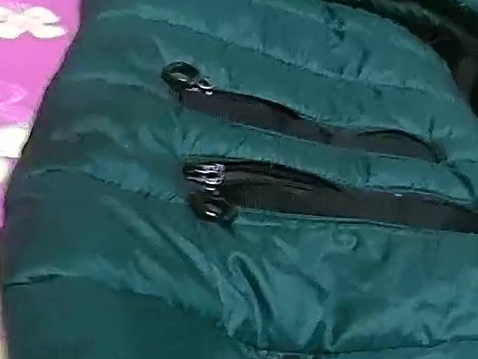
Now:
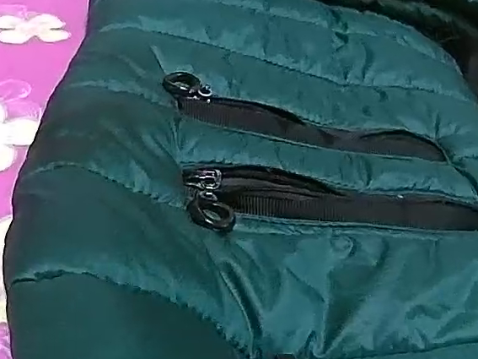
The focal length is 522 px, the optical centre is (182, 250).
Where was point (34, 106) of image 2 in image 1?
[27, 111]
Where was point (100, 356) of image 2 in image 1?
moved
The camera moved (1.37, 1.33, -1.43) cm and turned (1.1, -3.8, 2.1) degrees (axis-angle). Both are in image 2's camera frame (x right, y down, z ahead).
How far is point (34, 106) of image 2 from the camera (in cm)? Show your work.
Match in image 1: (27, 111)
Lens distortion: too large to triangulate
Depth by eye ~ 20.3 cm
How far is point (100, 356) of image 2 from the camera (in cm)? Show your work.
Match in image 1: it moved, so can't triangulate
Depth by eye ~ 10.4 cm
